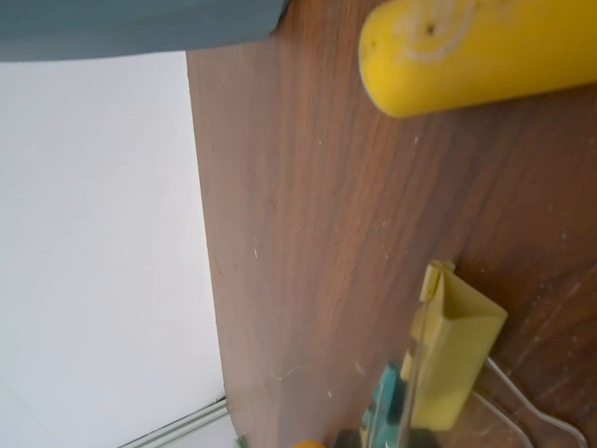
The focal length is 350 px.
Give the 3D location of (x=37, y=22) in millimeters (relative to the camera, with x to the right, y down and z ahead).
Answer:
(-76, -56, 127)

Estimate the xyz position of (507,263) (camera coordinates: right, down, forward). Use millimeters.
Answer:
(55, 10, 83)

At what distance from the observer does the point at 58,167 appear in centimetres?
43.7

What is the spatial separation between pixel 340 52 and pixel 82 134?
37.1 cm

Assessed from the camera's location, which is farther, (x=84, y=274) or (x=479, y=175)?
(x=84, y=274)

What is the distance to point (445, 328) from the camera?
0.288 feet

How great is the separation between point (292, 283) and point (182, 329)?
0.517 metres

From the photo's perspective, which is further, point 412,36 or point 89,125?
point 89,125

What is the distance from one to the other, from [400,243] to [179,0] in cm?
11.1

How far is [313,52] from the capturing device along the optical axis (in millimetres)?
155

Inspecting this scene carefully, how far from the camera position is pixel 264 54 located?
0.668 ft

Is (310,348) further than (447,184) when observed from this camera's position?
Yes

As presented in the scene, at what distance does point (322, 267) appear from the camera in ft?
0.624

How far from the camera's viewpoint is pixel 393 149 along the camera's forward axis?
11.8 cm

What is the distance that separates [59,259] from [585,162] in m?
0.569

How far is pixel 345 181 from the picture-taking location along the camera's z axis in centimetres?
15.1

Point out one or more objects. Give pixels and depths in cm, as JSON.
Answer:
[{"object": "end yellow clip", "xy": [458, 354], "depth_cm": 9.1}]

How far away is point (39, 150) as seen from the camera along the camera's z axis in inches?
16.55
